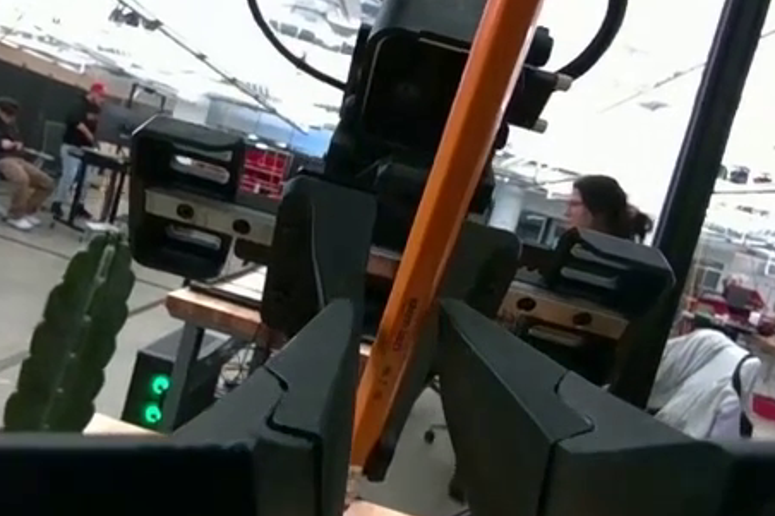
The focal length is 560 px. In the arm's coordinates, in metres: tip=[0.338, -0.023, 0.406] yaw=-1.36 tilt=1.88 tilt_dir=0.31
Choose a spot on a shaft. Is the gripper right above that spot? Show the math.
Shaft: at (455, 175)
Spot straight below the gripper: (406, 327)
Gap right in the image ≈ -0.001 m
Gap up in the image ≈ -0.009 m (measured parallel to the ground, though from here the point appears above the landing spot)
Image right, in the arm's axes = (cos(yaw), sin(yaw)) = (cos(-1.36), sin(-1.36)) = (0.209, -0.978)
Image up, in the arm's axes = (-sin(yaw), cos(yaw)) = (0.978, 0.209)
Move = gap right × image right + gap up × image up = -0.001 × (0.209, -0.978) + (-0.009) × (0.978, 0.209) = (-0.009, -0.001) m
Goal = tip + move = (0.338, -0.023) + (-0.009, -0.001) = (0.329, -0.024) m
Distance to move = √((-0.009)² + (-0.001)²) = 0.009 m
Lined up (within 0.02 m)? 0.009 < 0.02, so yes
